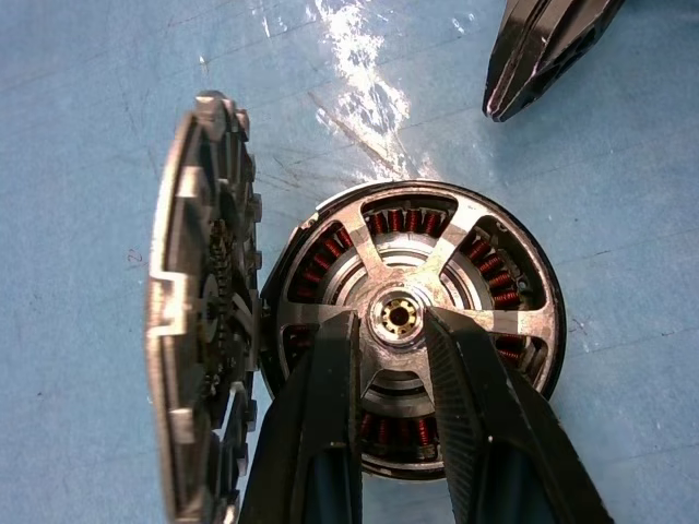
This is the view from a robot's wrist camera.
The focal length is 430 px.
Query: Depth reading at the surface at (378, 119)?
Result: roughly 17.8 cm
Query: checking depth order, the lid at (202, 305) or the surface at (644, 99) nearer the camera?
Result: the lid at (202, 305)
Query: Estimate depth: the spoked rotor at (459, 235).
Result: roughly 11.9 cm
